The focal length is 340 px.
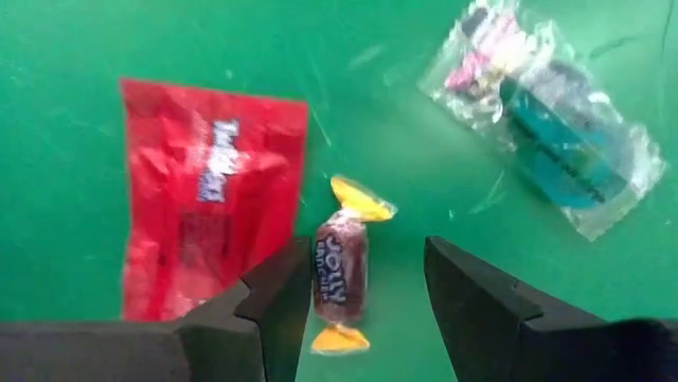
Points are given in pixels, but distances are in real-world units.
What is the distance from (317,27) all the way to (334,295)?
0.275 ft

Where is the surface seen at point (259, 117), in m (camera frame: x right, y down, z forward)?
(-0.026, -0.024, 0.110)

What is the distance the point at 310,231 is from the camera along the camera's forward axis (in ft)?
0.383

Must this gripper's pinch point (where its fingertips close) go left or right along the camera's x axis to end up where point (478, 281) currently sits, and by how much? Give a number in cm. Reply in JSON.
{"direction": "right", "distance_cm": 1.9}

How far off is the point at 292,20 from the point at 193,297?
97mm

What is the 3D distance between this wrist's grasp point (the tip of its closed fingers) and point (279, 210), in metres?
0.034

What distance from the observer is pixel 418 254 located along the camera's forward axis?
0.118 m

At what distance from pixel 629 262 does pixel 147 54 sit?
17.7 cm

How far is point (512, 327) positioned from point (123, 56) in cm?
12.9

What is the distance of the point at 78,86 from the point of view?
109 mm

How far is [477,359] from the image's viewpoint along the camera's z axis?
0.074 metres

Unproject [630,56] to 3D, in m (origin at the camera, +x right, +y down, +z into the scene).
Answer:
(0.092, -0.043, 0.107)

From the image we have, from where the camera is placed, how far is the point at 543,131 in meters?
0.105

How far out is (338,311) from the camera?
0.108m

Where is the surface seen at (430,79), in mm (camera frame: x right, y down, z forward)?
(28, -37, 109)

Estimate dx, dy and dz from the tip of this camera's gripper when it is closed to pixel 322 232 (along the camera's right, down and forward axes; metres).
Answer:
(-0.016, -0.007, -0.001)

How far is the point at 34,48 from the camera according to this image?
4.23 inches

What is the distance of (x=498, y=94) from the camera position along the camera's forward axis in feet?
0.352

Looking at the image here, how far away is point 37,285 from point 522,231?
0.171 metres

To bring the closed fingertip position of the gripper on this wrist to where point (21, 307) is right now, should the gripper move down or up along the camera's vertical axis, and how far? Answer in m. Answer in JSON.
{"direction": "down", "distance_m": 0.021}

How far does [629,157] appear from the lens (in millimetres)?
109

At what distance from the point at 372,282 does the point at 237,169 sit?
6.0 centimetres
